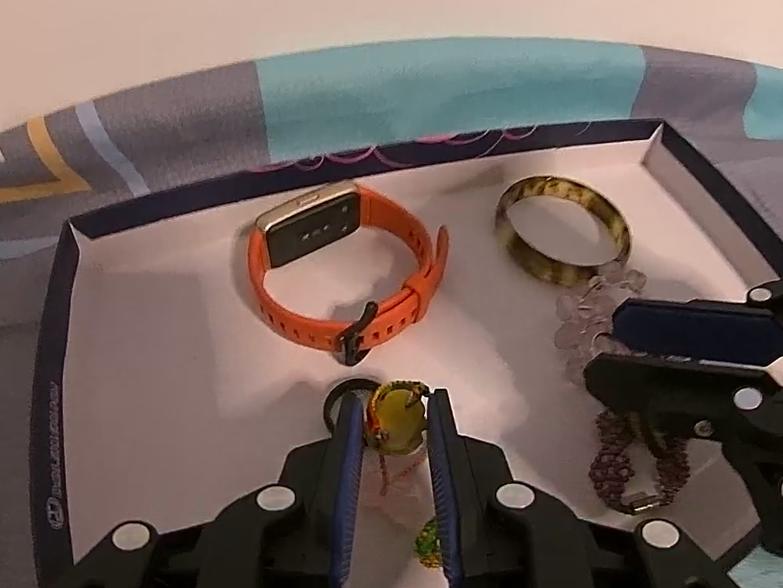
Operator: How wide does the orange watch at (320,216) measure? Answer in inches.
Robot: 2.6 inches
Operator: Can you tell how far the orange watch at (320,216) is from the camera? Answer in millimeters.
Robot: 174 millimeters
